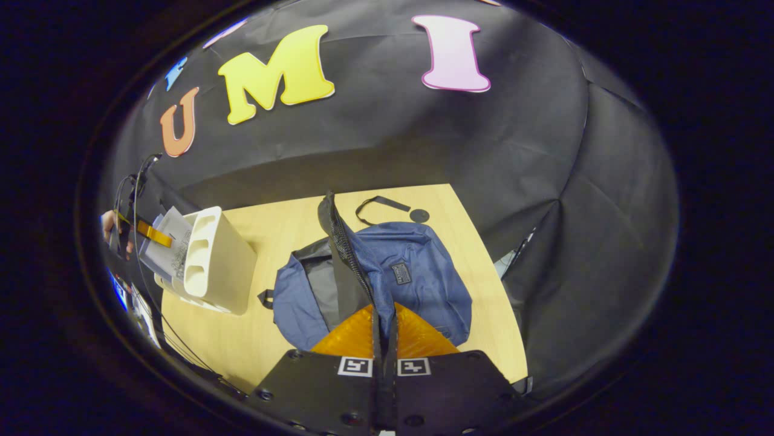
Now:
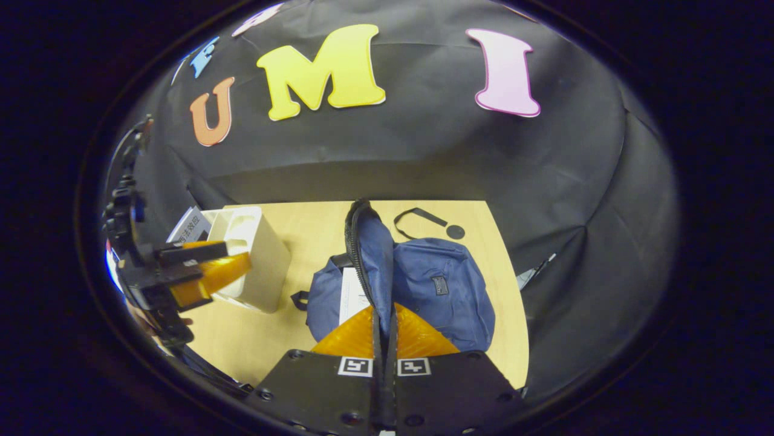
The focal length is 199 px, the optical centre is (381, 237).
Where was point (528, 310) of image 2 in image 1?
[512, 294]
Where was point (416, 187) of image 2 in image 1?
[375, 175]
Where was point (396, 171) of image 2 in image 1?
[352, 160]
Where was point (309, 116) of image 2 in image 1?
[264, 116]
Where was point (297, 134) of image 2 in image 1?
[255, 135]
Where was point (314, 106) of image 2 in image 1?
[268, 106]
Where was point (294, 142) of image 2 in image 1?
[252, 142]
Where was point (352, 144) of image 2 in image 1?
[306, 138]
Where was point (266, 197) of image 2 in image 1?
[232, 202]
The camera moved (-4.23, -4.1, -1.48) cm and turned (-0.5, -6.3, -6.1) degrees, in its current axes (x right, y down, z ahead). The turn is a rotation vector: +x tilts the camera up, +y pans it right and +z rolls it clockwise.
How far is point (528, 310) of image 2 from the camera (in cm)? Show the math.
In image 1: (512, 294)
Lens distortion: too large to triangulate
Depth: about 93.0 cm
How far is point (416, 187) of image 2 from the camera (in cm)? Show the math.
In image 1: (375, 175)
Lens distortion: too large to triangulate
Depth: about 61.8 cm
